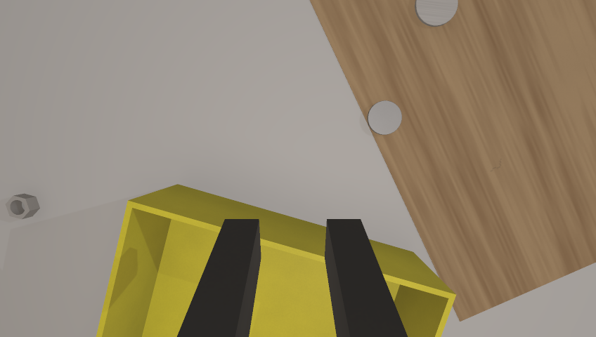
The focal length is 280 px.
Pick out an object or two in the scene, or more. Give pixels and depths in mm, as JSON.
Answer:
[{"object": "nut", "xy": [17, 208], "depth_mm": 167}, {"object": "coin", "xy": [384, 117], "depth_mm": 158}]

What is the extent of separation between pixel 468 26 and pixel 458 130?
2.28 inches

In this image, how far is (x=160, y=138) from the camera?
0.164m

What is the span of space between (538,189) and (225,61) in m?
0.198

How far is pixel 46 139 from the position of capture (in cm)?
16.5

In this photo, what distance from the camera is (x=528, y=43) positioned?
0.155 m

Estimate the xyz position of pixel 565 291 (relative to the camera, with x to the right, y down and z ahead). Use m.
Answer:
(0.163, 0.075, 0.168)

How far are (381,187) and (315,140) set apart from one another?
48 millimetres

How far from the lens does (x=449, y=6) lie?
0.499 feet

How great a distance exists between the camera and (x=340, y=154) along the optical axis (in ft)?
0.535

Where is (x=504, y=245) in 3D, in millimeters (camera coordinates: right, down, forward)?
(125, 46, 166)

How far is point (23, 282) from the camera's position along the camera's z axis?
0.174 metres

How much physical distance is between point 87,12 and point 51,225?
129 millimetres

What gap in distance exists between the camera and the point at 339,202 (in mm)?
166

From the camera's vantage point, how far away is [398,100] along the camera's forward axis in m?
0.159
